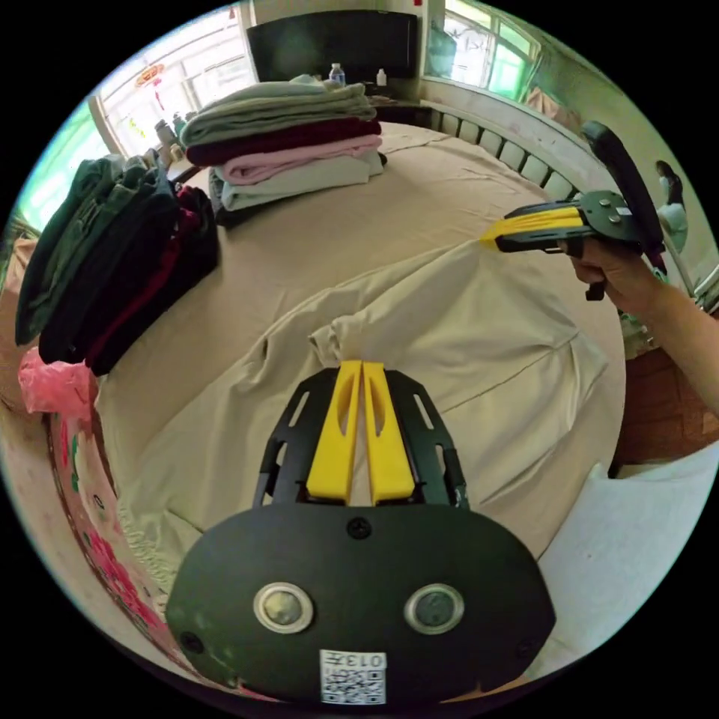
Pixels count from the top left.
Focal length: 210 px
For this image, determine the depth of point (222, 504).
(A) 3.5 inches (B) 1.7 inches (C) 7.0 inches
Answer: (C)
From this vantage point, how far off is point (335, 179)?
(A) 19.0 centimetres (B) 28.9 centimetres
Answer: (B)
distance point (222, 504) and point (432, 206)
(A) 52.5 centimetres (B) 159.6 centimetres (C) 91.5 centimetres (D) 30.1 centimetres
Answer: (A)
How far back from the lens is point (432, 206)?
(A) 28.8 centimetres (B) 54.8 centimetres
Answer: (A)
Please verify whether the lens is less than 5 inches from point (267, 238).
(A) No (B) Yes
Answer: (A)
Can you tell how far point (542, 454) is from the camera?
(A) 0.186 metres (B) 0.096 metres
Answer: (A)
